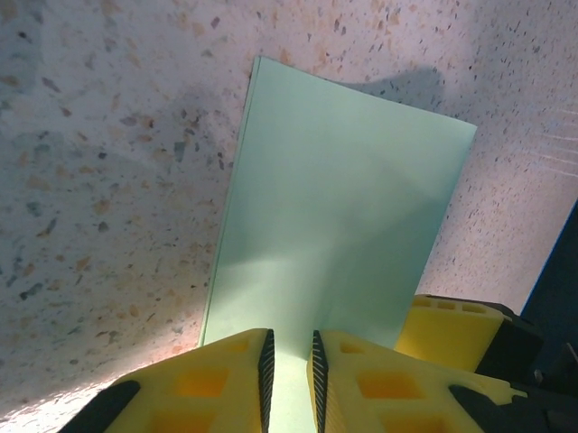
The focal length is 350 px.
Input: Please tell me the depth of the sheet seen at (x=343, y=198) as seen from the camera.
a) 0.113 m b) 0.229 m c) 0.027 m d) 0.056 m
Output: a
Input: Which object lies further away from the lens, pixel (x=559, y=309) or pixel (x=327, y=334)?
a) pixel (x=327, y=334) b) pixel (x=559, y=309)
Output: b
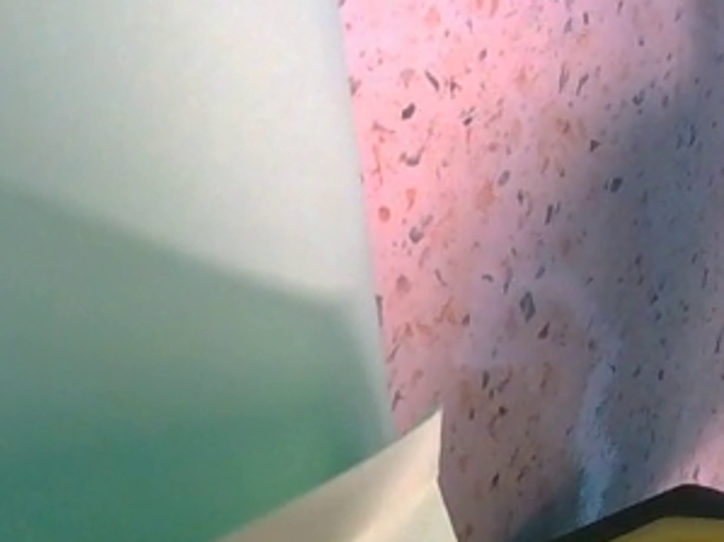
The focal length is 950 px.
Input: Please tell me the depth of the table seen at (x=601, y=143) as seen from the camera.
a) 0.139 m b) 0.228 m c) 0.375 m
Output: a
Input: Which object lies further away from the lens, pixel (x=185, y=460) or pixel (x=577, y=231)?
a) pixel (x=185, y=460) b) pixel (x=577, y=231)
Output: b
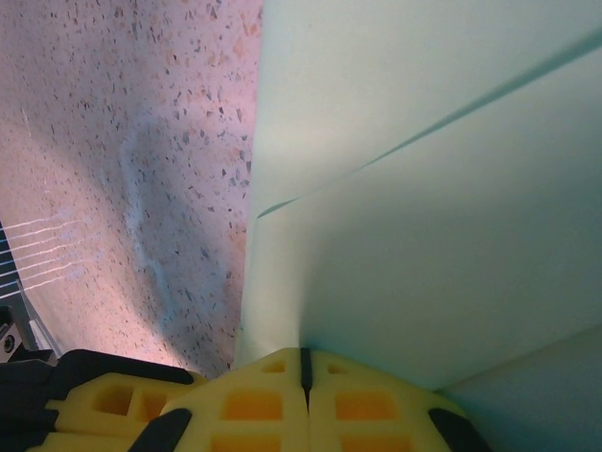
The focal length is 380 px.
Input: Please tell me the depth of the paper seen at (x=428, y=186) as seen from the camera.
a) 0.029 m b) 0.062 m c) 0.014 m
Output: b
Input: Which object lies further away from the lens, pixel (x=139, y=280) or pixel (x=165, y=178)?
a) pixel (x=139, y=280) b) pixel (x=165, y=178)
Output: a
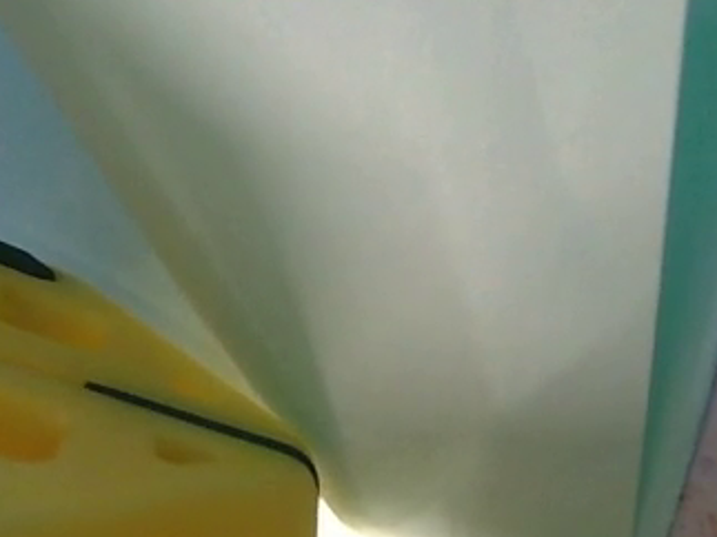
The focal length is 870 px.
Input: Please tell me the depth of pixel (x=533, y=100) as seen from the camera.
a) 0.070 m b) 0.188 m c) 0.114 m d) 0.310 m
Output: a
Input: Which object lies further away from the lens, the paper seen at (x=471, y=231) or pixel (x=76, y=254)?
a) pixel (x=76, y=254) b) the paper seen at (x=471, y=231)
Output: a
